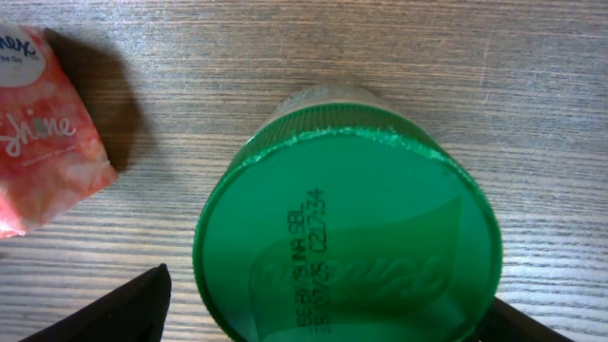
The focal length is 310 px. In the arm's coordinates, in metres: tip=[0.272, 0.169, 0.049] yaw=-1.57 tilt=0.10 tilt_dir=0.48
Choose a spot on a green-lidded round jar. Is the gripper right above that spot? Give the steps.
Green-lidded round jar: at (349, 247)
Spot straight below the gripper: (300, 283)
Error right in the image ≈ 0.011 m
Error up in the image ≈ 0.027 m
Image right, in the arm's axes = (cos(yaw), sin(yaw)) = (cos(-1.57), sin(-1.57)) = (0.001, -1.000)
Image up, in the arm's axes = (-sin(yaw), cos(yaw)) = (1.000, 0.001)
Move = error right × image right + error up × image up = 0.011 × (0.001, -1.000) + 0.027 × (1.000, 0.001) = (0.027, -0.011) m
Goal = tip + move = (0.272, 0.169) + (0.027, -0.011) = (0.299, 0.158) m
Length of the move = √(0.027² + (-0.011)²) = 0.029 m
Lined up (within 0.02 m)? 0.029 ≥ 0.02, so no
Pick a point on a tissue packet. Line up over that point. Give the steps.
Tissue packet: at (55, 167)
Spot straight below the gripper: (300, 283)
Error right in the image ≈ -0.099 m
Error up in the image ≈ 0.025 m
Image right, in the arm's axes = (cos(yaw), sin(yaw)) = (cos(-1.57), sin(-1.57)) = (0.001, -1.000)
Image up, in the arm's axes = (-sin(yaw), cos(yaw)) = (1.000, 0.001)
Move = error right × image right + error up × image up = -0.099 × (0.001, -1.000) + 0.025 × (1.000, 0.001) = (0.025, 0.099) m
Goal = tip + move = (0.272, 0.169) + (0.025, 0.099) = (0.297, 0.268) m
Length of the move = √(0.025² + 0.099²) = 0.102 m
Lined up already (within 0.02 m)? 0.102 ≥ 0.02, so no
